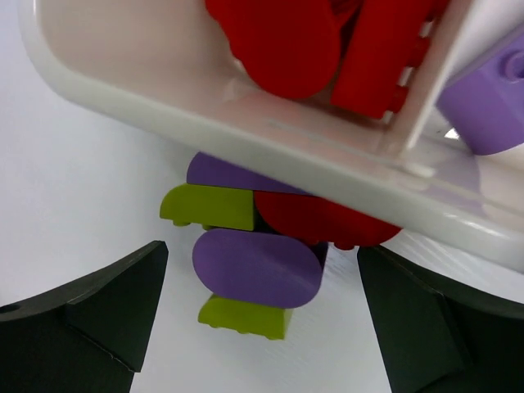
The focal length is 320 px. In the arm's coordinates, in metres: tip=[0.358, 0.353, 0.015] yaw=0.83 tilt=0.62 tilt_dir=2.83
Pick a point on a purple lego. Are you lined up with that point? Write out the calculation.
Purple lego: at (266, 269)
Where the gripper would land, going straight down: (261, 247)
Gap right in the picture ≈ 0.003 m
Gap up in the picture ≈ -0.009 m
Picture right, in the arm's axes = (cos(yaw), sin(yaw)) = (cos(0.83), sin(0.83)) = (0.675, 0.738)
Picture up, in the arm's axes = (-sin(yaw), cos(yaw)) = (-0.738, 0.675)
Move = gap right × picture right + gap up × picture up = 0.003 × (0.675, 0.738) + (-0.009) × (-0.738, 0.675) = (0.009, -0.004) m
Target = tip + move = (0.358, 0.353) + (0.009, -0.004) = (0.367, 0.349) m
Length of the move = √(0.009² + (-0.004)²) = 0.010 m
Lined up (within 0.02 m)? 0.010 < 0.02, so yes
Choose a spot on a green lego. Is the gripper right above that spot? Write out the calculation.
Green lego: at (244, 317)
Where the gripper would land, going straight down: (261, 247)
Gap right in the picture ≈ -0.009 m
Gap up in the picture ≈ -0.039 m
Picture right, in the arm's axes = (cos(yaw), sin(yaw)) = (cos(0.83), sin(0.83)) = (0.675, 0.738)
Picture up, in the arm's axes = (-sin(yaw), cos(yaw)) = (-0.738, 0.675)
Move = gap right × picture right + gap up × picture up = -0.009 × (0.675, 0.738) + (-0.039) × (-0.738, 0.675) = (0.023, -0.033) m
Target = tip + move = (0.358, 0.353) + (0.023, -0.033) = (0.381, 0.320) m
Length of the move = √(0.023² + (-0.033)²) = 0.040 m
Lined up (within 0.02 m)? 0.040 ≥ 0.02, so no
